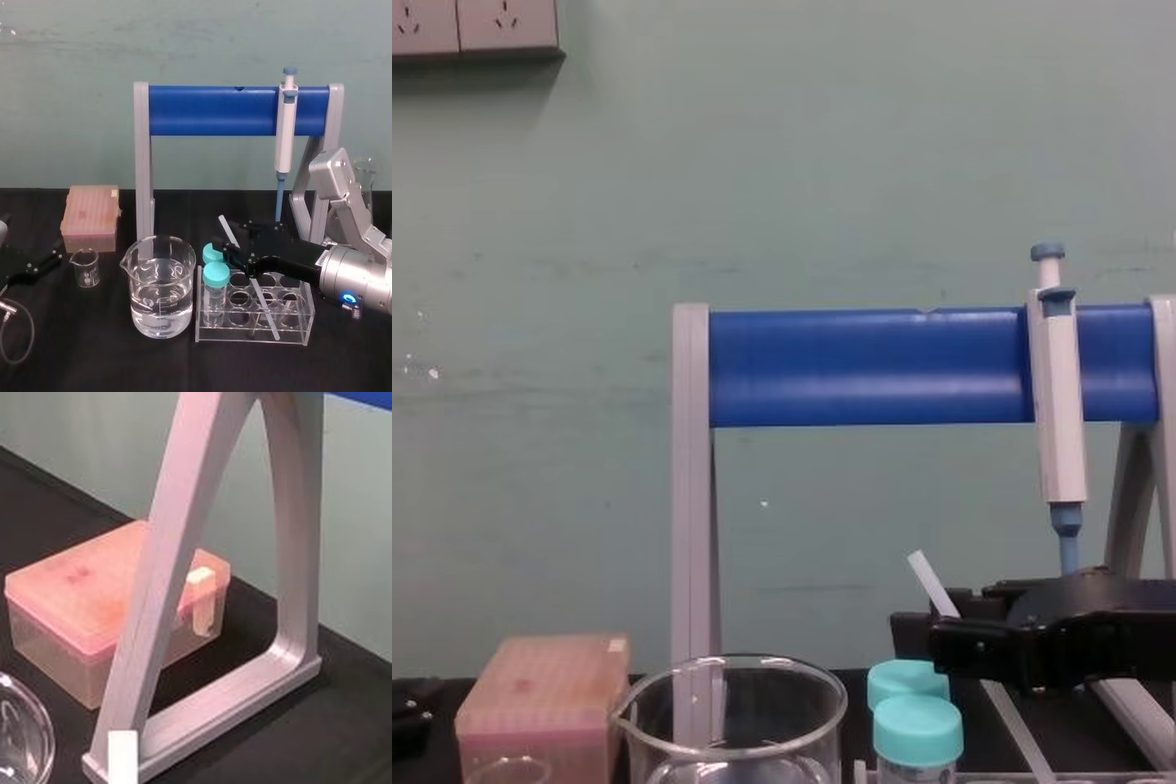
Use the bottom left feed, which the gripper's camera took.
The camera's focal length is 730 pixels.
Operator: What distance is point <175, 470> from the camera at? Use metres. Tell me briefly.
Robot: The distance between the lens and point <175, 470> is 0.303 metres.
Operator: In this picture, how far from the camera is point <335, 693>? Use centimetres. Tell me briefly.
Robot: From where the picture was taken, point <335, 693> is about 44.2 centimetres away.
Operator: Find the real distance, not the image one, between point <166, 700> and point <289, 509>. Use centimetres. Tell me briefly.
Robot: Taking depth into account, point <166, 700> and point <289, 509> are 13.3 centimetres apart.
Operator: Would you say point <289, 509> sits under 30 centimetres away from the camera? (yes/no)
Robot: no
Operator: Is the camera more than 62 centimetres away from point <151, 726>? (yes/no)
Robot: no
